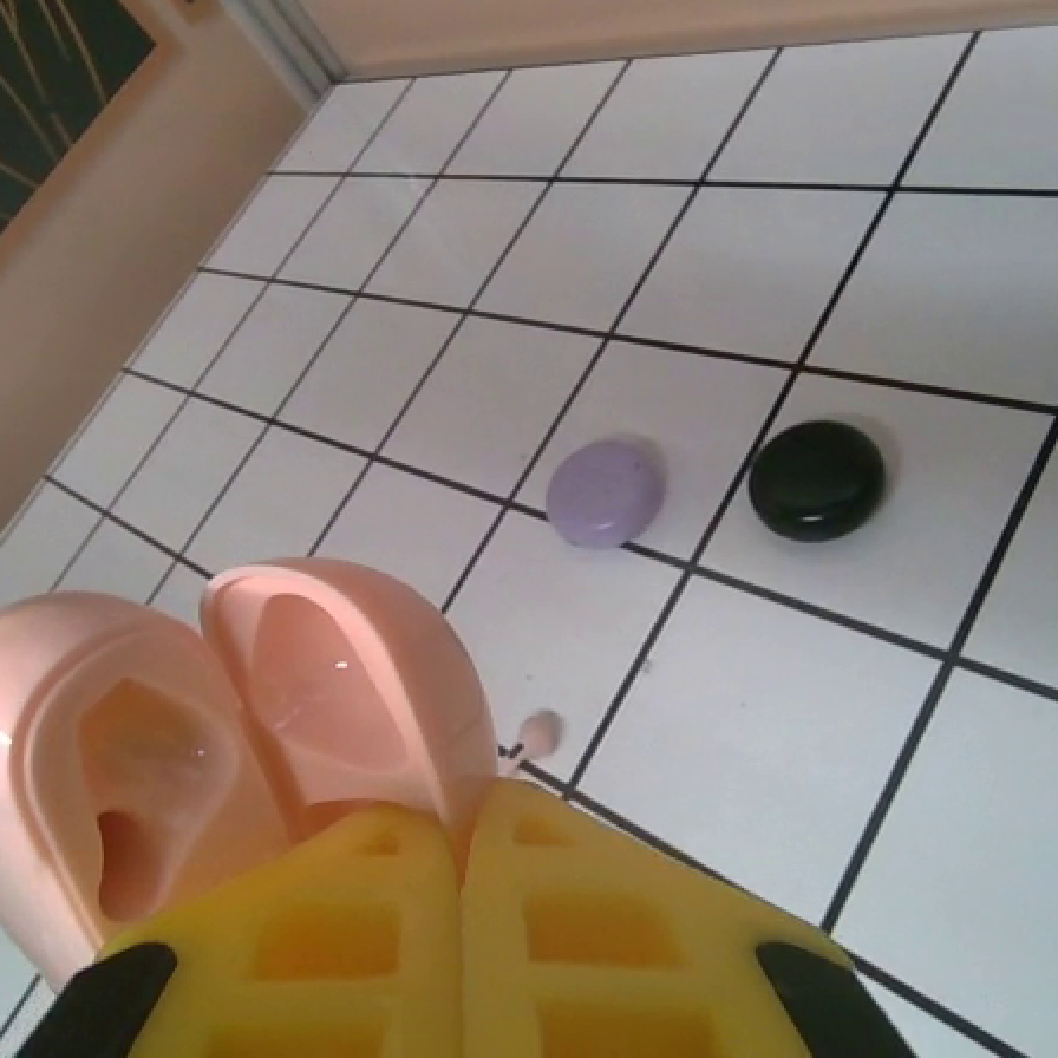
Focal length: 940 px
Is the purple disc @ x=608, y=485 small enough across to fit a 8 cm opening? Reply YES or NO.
YES

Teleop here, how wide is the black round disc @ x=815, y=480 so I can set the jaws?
Maybe 5 cm.

